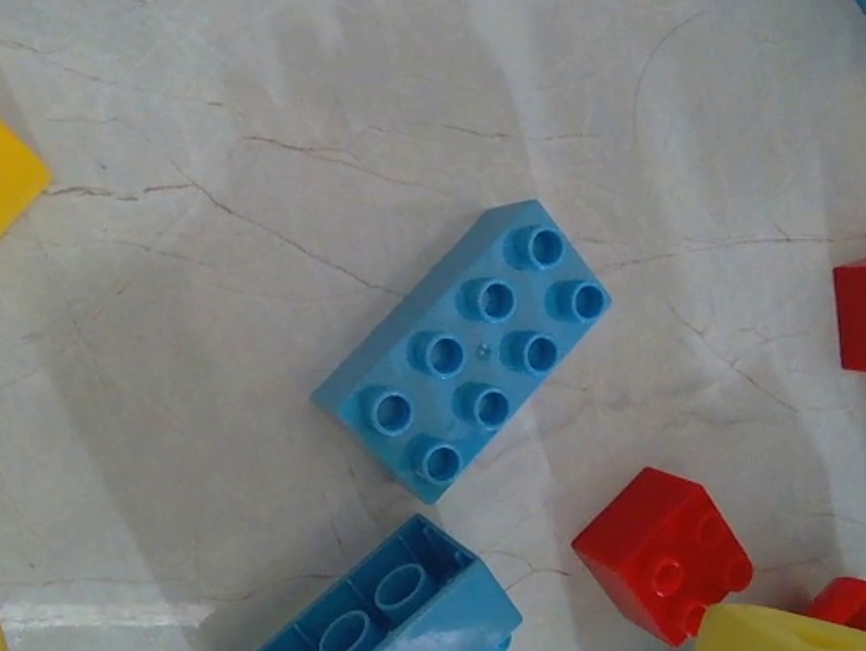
1. Direction to move the studs-up blue brick at (468,348) so it's aligned with the gripper (right/left, image frame)?
left
2. Determine whether a 0.04 m forward translation of the gripper moves the fingertips beyond the point level with the studs-up blue brick at (468,348).
no
